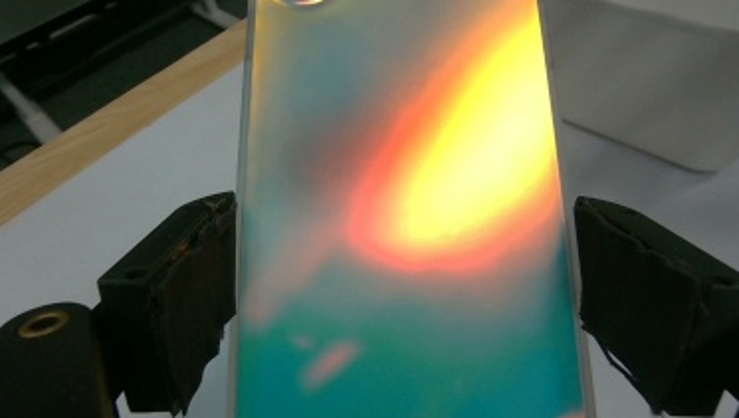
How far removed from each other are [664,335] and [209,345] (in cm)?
7.6

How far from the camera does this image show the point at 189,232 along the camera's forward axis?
7.5 centimetres

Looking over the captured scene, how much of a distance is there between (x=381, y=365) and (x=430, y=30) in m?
0.072

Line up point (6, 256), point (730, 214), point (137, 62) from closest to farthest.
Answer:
point (730, 214) → point (6, 256) → point (137, 62)

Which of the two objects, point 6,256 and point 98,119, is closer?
point 6,256

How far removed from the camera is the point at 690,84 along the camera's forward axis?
23.4 centimetres

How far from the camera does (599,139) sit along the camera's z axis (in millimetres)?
298

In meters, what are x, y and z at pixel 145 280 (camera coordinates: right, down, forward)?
(-0.032, 0.010, 0.061)

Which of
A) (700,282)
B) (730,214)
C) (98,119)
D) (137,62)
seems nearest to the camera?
(700,282)

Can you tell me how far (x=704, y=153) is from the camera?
258 mm

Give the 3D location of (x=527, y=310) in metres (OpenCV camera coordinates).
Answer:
(0.032, 0.020, 0.086)

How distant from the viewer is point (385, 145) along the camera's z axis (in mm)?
91

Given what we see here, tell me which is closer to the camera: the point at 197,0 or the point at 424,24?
the point at 424,24

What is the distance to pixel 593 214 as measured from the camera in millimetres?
83

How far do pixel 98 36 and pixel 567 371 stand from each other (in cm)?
212.2

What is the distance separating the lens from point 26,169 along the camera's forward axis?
0.373 meters

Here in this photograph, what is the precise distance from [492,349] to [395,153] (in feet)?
0.144

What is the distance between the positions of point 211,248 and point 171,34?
1.899 metres

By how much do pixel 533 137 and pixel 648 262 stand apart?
0.110 ft

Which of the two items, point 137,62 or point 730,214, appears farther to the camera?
point 137,62

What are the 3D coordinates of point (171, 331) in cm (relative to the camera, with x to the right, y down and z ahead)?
(-3.0, 1.9, 6.5)

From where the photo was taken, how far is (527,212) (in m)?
0.089

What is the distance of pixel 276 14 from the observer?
0.312 ft
